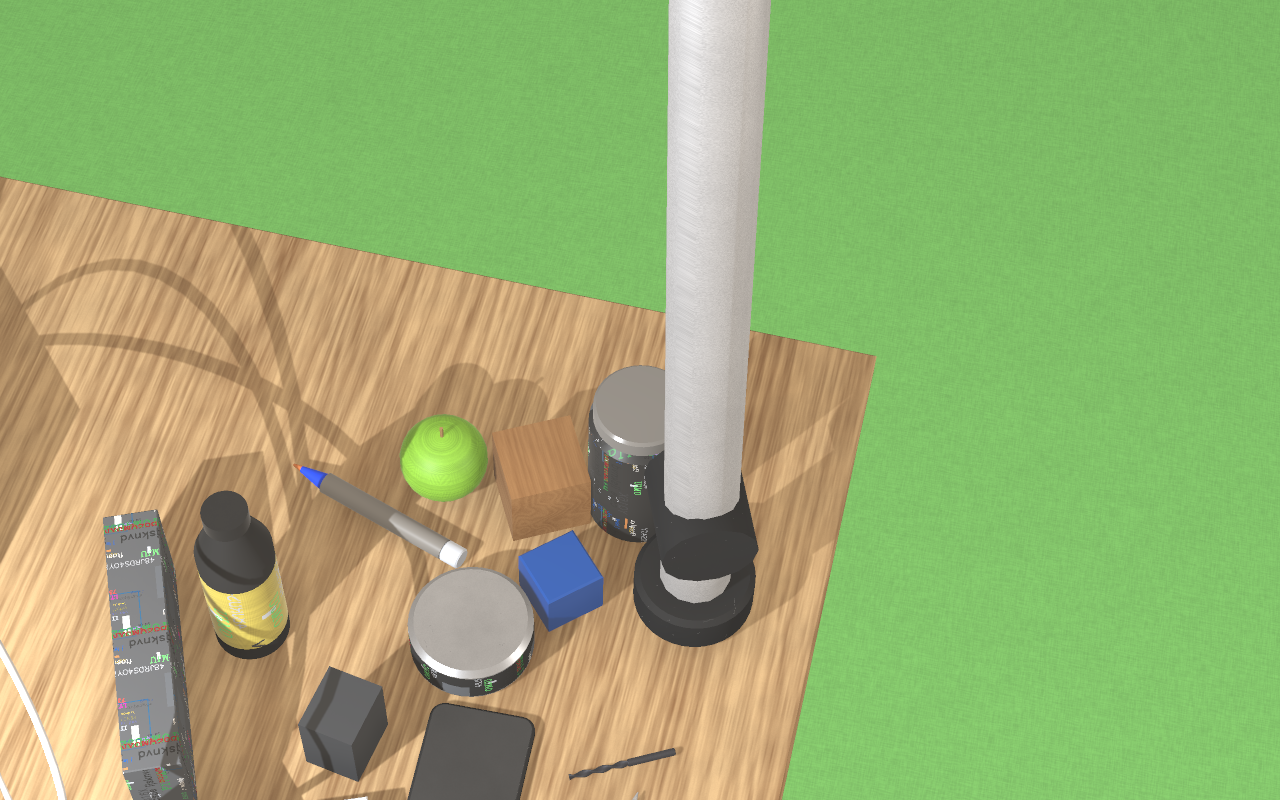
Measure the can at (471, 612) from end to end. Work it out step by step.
Physical size ≈ 8.8 cm
Edge pixels: (471, 567), (471, 696)
Apparent size = 696 − 567 = 129 px
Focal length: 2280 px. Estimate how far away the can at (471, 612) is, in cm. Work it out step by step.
Depth = focal length × physical size / apparent size = 2280 × 8.8 / 129 = 155.5 cm
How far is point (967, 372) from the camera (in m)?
2.574
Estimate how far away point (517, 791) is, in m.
1.493
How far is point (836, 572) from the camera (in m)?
2.427
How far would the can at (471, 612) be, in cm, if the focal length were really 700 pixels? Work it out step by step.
Depth = focal length × physical size / apparent size = 700 × 8.8 / 129 = 47.8 cm
